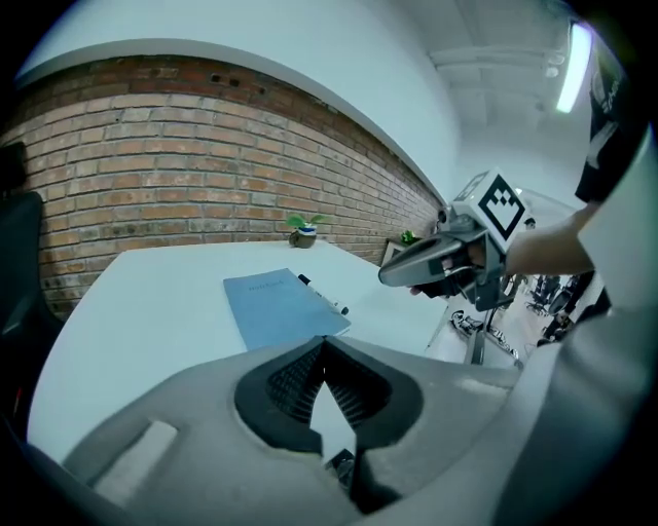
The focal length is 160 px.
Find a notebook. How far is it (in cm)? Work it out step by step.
Position in the image: (279, 305)
Endpoints: (233, 315), (327, 298)
Span in pixels = sqrt((327 - 233)^2 + (315 - 298)^2) = 96 px
Real span: about 16.3 cm
Depth = focal length * real span / span in pixels = 160 * 16.3 / 96 = 27.2 cm
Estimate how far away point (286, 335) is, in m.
0.20
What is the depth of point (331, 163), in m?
0.77
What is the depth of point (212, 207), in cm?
51.1
